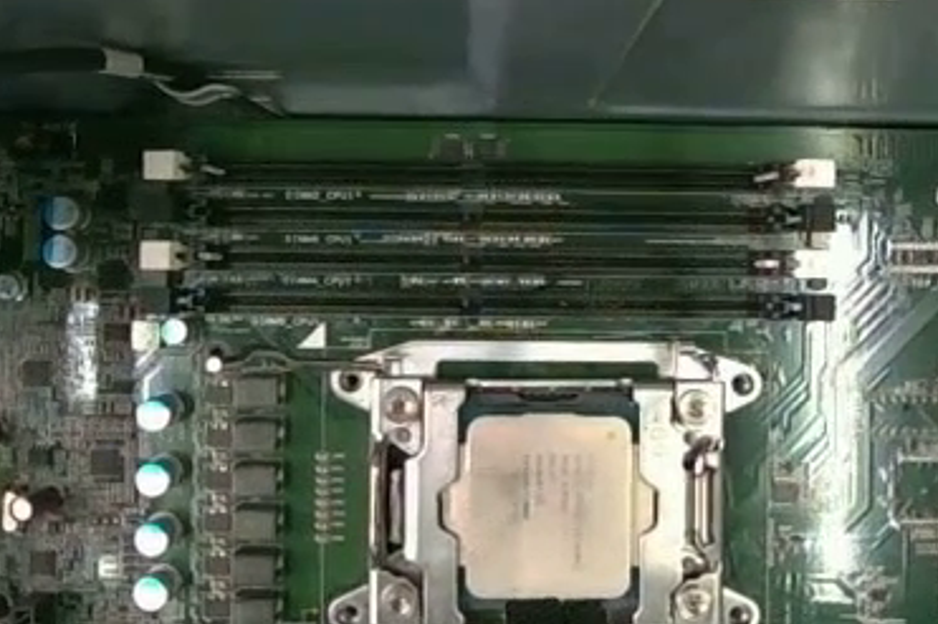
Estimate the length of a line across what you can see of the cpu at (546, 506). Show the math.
True span ≈ 4.4 cm
Edge pixels: (443, 506), (635, 506)
Apparent span = 635 - 443 = 192 px
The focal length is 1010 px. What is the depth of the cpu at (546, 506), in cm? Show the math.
Distance = focal length × true span / apparent span = 1010 × 4.4 / 192 = 23.1 cm
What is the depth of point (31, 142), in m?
0.24
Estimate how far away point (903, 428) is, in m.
0.24
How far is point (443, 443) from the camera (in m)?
0.23
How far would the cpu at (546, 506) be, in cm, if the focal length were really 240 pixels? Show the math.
Distance = focal length × true span / apparent span = 240 × 4.4 / 192 = 5.5 cm
